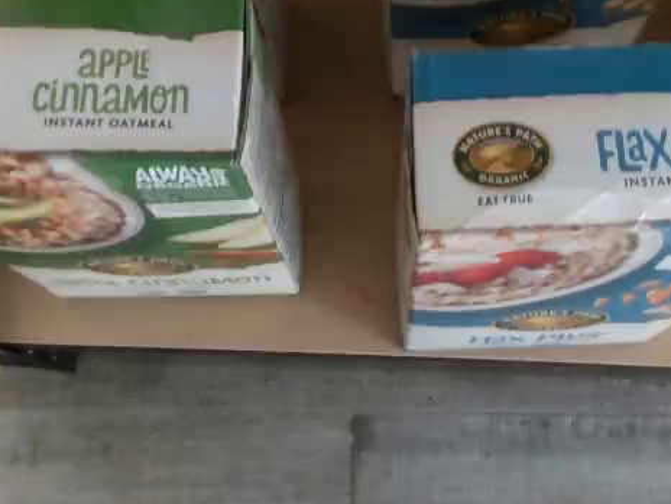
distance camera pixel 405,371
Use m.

0.532 m

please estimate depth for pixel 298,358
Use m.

0.538 m

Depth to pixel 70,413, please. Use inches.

21.4 in

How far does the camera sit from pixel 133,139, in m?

0.274 m

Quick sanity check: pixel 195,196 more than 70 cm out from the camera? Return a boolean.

false

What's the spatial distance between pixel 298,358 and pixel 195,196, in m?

0.257 m

